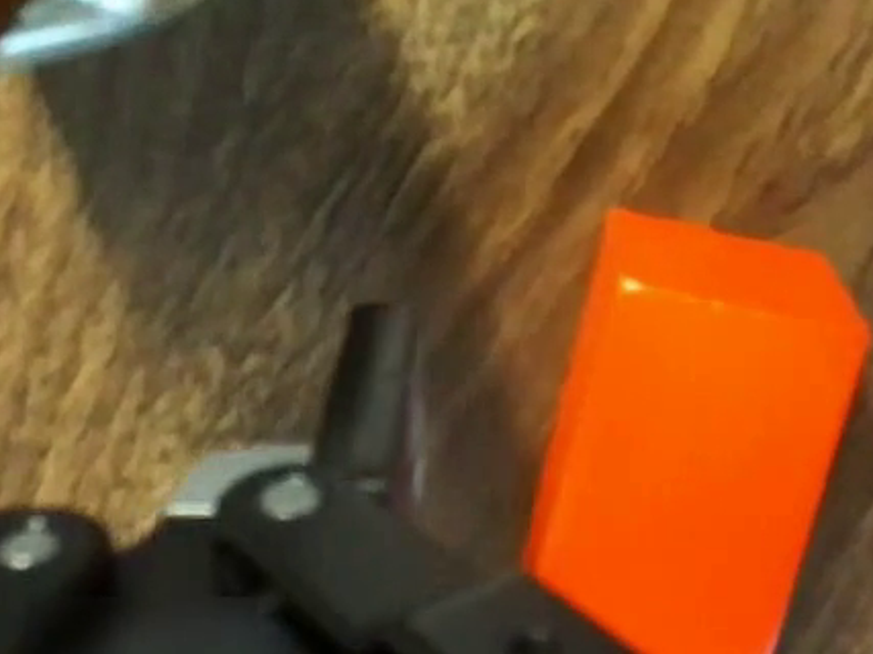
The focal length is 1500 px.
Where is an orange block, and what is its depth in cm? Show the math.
Pixel: (720, 350)
Edges: (557, 427), (821, 496)
Size in the image = sqrt((821 - 557)**2 + (496 - 427)**2) = 273 px
Actual size ~ 3.0 cm
Distance = focal length * actual size / size in the image = 1500 * 3.0 / 273 = 16.5 cm
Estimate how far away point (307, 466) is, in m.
0.121
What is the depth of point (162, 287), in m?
0.196
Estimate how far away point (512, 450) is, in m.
0.202
